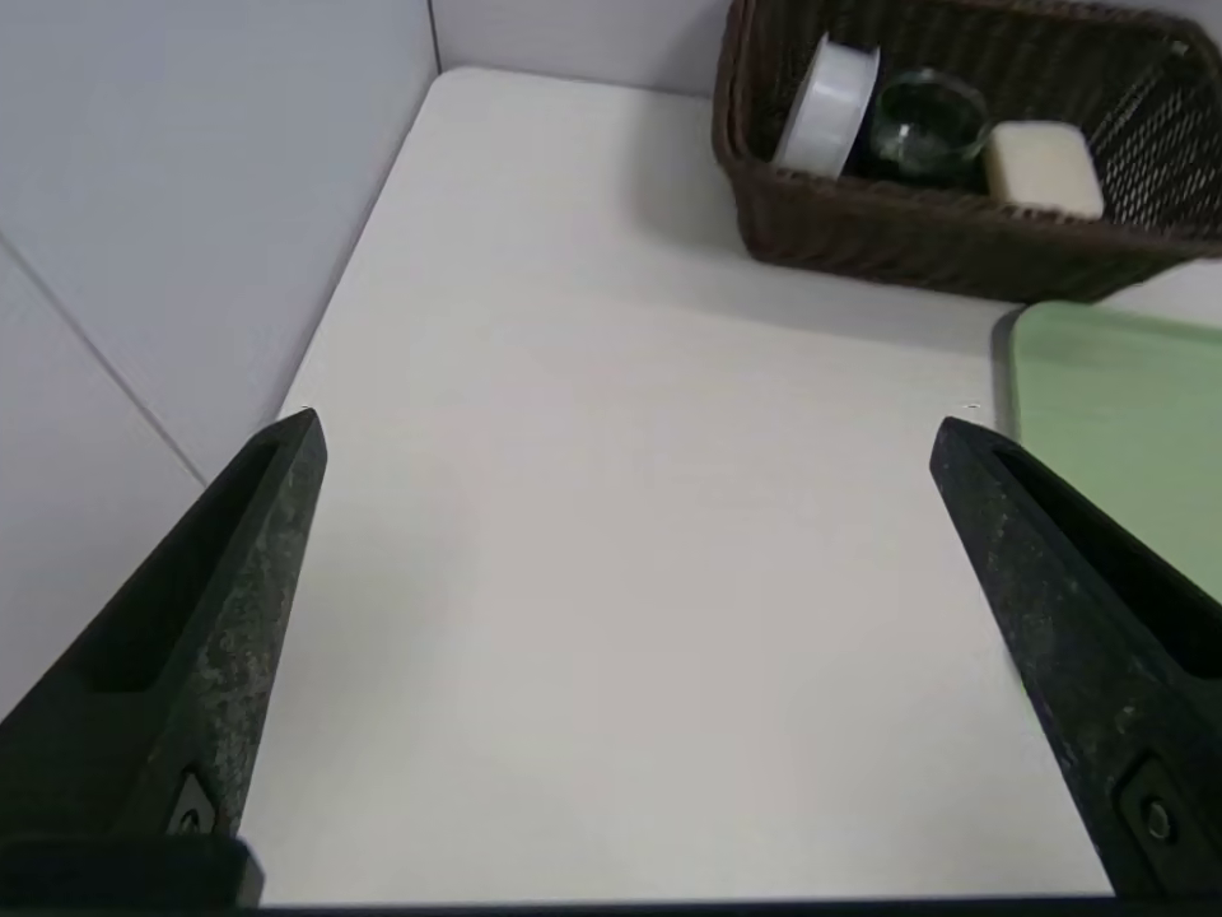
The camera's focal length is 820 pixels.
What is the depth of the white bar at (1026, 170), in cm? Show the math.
Actual size ≈ 6.9 cm
Opposite edges: (985, 170), (1095, 170)
Size in the image = 1095 - 985 = 110 px
Depth = focal length * actual size / size in the image = 820 * 6.9 / 110 = 51.4 cm
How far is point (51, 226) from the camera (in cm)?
29.7
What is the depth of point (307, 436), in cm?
11.4
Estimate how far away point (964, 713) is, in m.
0.40
